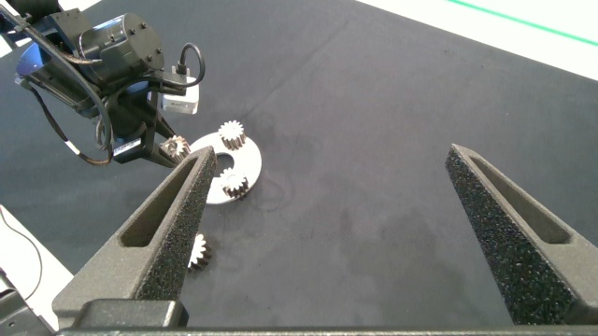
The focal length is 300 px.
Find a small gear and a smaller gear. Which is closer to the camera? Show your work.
Small gear: pixel (231, 132), depth: about 51.0 cm
Smaller gear: pixel (202, 250), depth: about 42.1 cm
Compare the depths: 42.1 < 51.0
Answer: smaller gear
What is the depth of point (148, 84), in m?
0.338
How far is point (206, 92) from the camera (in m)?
0.606
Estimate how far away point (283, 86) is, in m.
0.606
